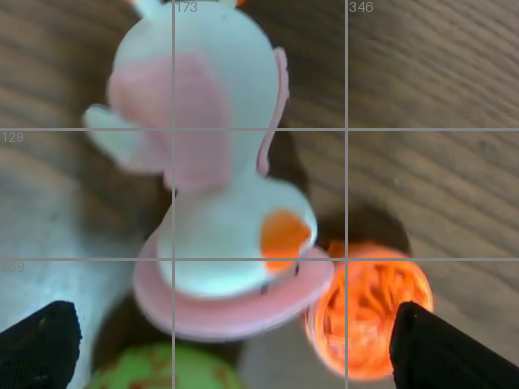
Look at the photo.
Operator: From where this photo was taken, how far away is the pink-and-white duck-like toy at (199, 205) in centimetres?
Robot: 12.0
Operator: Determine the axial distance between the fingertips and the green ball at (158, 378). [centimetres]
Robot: 2.0
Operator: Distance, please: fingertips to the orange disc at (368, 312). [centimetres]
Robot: 8.0
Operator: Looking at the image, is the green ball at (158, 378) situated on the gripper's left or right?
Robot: left
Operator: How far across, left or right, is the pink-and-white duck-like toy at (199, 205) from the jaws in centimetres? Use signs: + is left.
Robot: +0.8
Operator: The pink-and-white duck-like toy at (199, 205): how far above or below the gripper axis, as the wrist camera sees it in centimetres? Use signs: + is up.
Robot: +1.3
